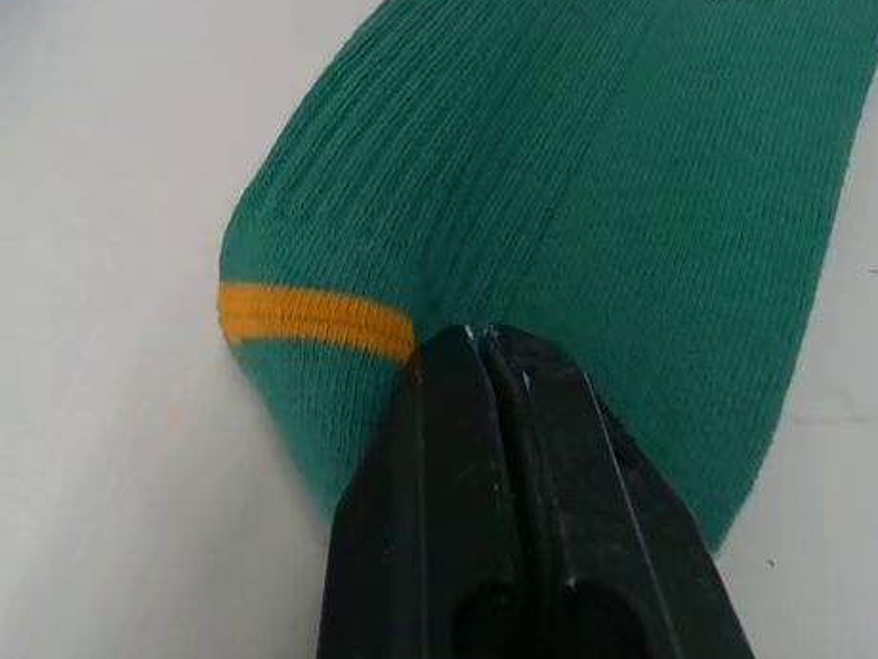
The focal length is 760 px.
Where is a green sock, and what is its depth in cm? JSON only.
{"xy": [579, 140], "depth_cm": 11.8}
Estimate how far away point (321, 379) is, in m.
0.090
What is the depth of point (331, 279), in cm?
9.5
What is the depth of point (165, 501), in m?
0.097
